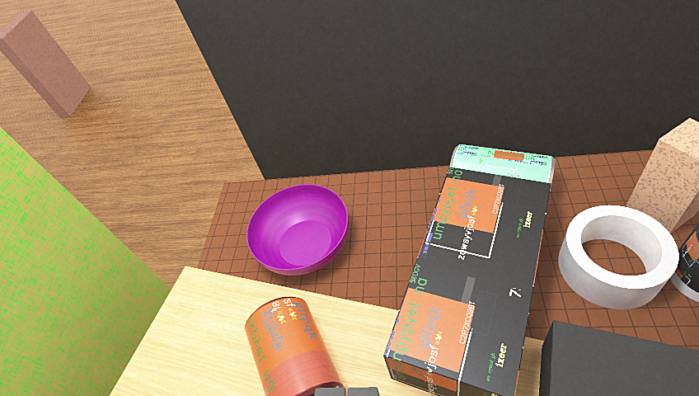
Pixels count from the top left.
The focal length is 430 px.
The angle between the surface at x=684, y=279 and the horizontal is 90 deg.
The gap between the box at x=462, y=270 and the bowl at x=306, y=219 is 100 mm.
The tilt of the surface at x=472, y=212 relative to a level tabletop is 0 deg.
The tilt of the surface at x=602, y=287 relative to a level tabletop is 90 deg.
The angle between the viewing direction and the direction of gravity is 41 deg.
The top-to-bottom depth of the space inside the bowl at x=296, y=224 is 43 mm.
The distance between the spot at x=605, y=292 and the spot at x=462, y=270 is 151 mm.
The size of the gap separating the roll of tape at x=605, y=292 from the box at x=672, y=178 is 32 mm.
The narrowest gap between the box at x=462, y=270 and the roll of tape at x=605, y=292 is 25 mm.
